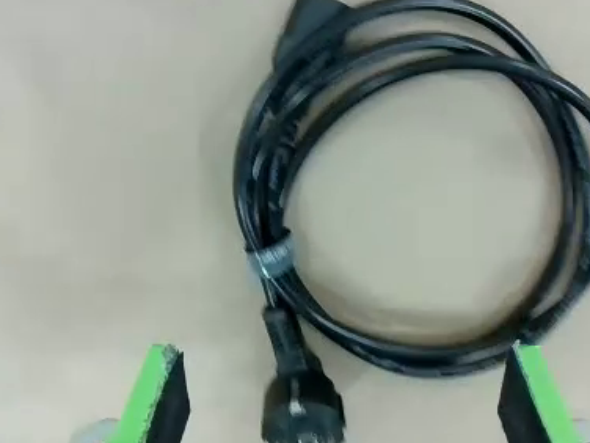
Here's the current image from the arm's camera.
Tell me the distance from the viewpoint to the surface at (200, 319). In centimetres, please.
24.9 centimetres
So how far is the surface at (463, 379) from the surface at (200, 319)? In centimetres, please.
12.5 centimetres
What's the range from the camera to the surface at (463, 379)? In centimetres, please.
25.1 centimetres
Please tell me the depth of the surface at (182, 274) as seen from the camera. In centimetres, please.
24.4 centimetres
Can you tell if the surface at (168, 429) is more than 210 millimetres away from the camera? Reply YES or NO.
NO
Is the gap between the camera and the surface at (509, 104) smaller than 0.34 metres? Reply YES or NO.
YES
